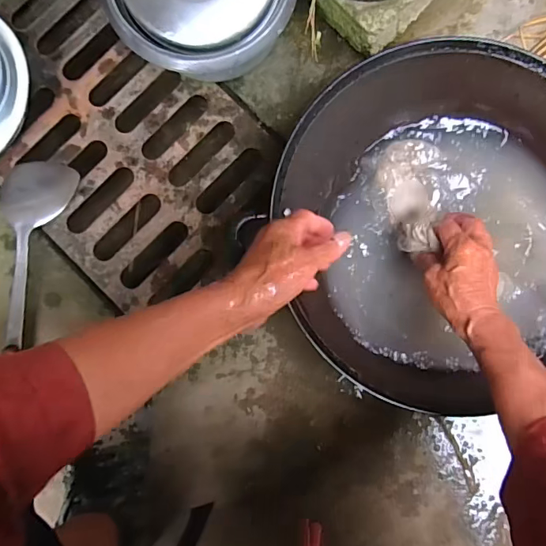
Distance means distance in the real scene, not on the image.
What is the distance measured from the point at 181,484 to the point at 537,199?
0.553 meters

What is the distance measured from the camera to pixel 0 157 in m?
0.599

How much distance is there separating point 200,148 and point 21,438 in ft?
1.924

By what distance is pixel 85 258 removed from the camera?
59.8cm

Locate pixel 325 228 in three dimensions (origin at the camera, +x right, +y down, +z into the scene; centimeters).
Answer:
(5.3, -4.4, 42.9)

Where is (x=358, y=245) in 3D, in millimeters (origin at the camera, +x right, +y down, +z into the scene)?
(105, -34, 526)

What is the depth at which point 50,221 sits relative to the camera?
596mm

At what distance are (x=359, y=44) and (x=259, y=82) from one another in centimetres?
13.8

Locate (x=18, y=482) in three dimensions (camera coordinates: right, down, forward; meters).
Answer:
(-0.144, 0.120, 0.276)

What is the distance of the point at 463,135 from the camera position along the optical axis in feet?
1.687

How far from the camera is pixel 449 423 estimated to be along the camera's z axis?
0.541 metres

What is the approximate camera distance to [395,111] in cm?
50.5

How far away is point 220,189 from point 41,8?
0.333 meters

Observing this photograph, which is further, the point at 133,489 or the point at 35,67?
the point at 35,67

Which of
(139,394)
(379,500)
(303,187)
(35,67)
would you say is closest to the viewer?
(139,394)

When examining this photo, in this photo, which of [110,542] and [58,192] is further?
[58,192]

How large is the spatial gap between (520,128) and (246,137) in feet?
1.109

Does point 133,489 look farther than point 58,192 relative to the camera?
No

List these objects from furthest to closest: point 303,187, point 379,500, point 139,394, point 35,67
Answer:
1. point 35,67
2. point 379,500
3. point 303,187
4. point 139,394

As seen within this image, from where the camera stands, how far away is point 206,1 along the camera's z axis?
0.483m

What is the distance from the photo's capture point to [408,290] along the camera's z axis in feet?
1.713

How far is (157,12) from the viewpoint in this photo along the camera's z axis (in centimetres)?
49.0

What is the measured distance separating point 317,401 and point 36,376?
35.5cm
